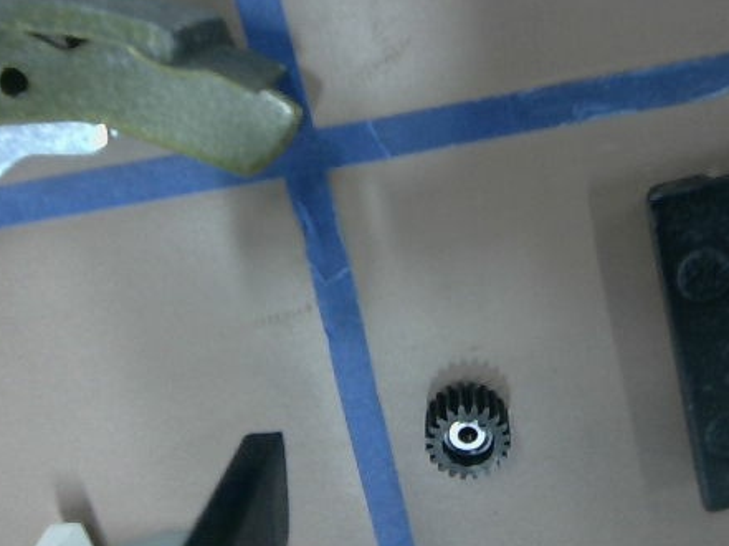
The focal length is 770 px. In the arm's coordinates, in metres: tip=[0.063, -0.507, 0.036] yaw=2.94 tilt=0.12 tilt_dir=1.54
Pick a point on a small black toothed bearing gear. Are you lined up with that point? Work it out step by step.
Small black toothed bearing gear: at (468, 419)
Where the gripper would land: (501, 359)
Error right in the image ≈ -0.009 m
Error up in the image ≈ -0.011 m
Image right, in the arm's axes = (cos(yaw), sin(yaw)) = (cos(2.94), sin(2.94)) = (-0.980, 0.200)
Image up, in the arm's axes = (-sin(yaw), cos(yaw)) = (-0.200, -0.980)
Move = error right × image right + error up × image up = -0.009 × (-0.980, 0.200) + (-0.011) × (-0.200, -0.980) = (0.011, 0.009) m
Target = tip + move = (0.063, -0.507) + (0.011, 0.009) = (0.074, -0.498) m
Length of the move = √(0.011² + 0.009²) = 0.014 m
Lined up (within 0.02 m)? 0.014 < 0.02, so yes
